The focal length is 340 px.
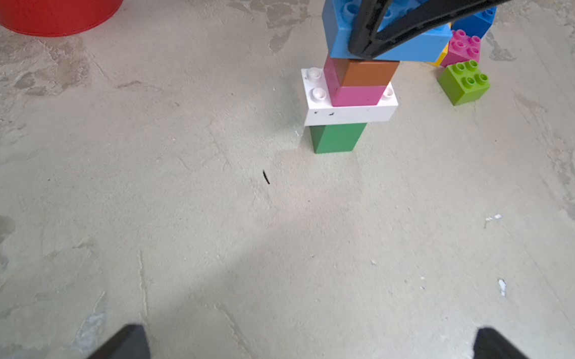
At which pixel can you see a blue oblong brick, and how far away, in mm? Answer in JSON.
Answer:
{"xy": [384, 26], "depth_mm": 160}

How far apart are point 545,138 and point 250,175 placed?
283 mm

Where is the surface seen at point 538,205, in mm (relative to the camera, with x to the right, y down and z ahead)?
(213, 21, 271)

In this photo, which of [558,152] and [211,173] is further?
[558,152]

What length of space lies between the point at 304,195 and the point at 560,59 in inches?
13.81

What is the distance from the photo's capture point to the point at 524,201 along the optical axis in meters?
0.27

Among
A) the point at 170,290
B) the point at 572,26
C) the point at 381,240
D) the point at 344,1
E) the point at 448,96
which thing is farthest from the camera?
the point at 572,26

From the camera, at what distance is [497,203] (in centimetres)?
26.8

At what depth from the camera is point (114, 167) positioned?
0.807 feet

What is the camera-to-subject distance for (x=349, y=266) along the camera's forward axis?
23.2 centimetres

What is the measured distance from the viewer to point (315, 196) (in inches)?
9.88

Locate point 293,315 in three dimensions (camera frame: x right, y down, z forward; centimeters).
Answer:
(0.5, 7.8, 21.8)

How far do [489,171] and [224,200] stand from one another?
8.77 inches

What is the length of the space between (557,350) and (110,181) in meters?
0.32

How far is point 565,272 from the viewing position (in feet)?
0.82

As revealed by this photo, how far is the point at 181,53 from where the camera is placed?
293 mm

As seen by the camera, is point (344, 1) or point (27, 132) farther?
point (27, 132)

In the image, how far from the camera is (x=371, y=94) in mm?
206
